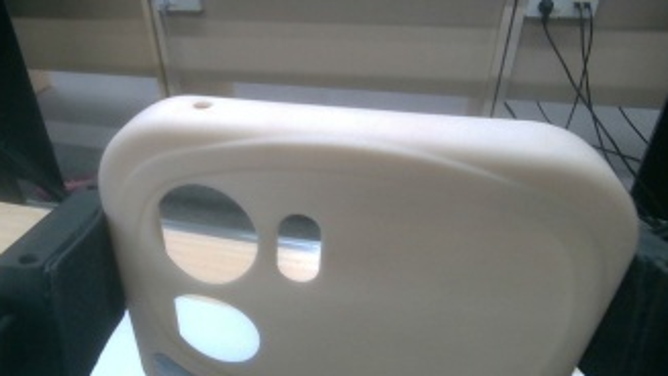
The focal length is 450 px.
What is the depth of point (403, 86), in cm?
152.4
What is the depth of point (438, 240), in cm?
6.8
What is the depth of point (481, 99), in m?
1.474
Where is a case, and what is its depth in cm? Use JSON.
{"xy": [378, 266], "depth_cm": 7.2}
